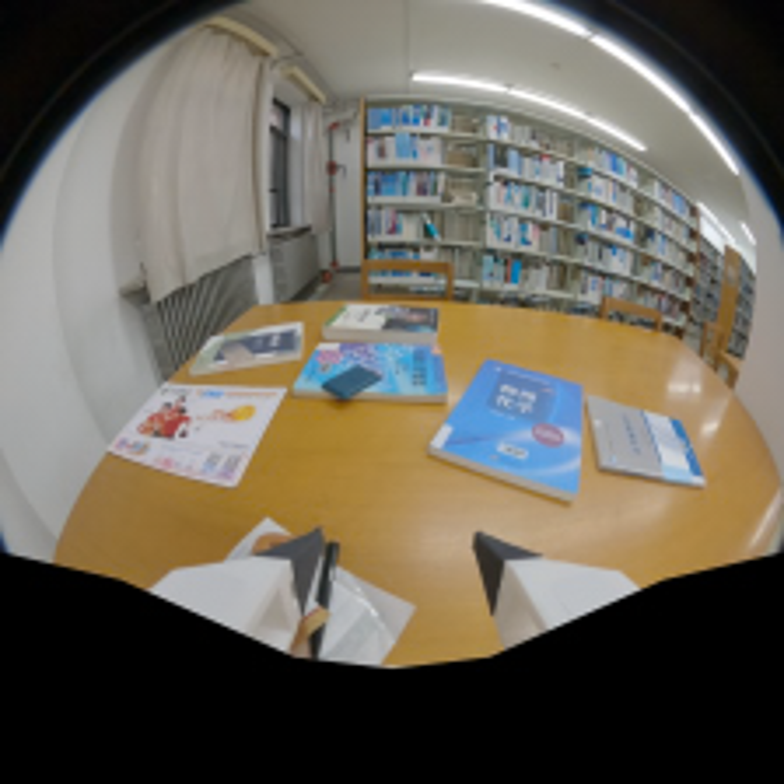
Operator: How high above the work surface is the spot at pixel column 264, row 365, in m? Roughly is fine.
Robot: 0.00 m
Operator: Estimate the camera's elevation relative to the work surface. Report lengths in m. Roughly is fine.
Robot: 0.29 m
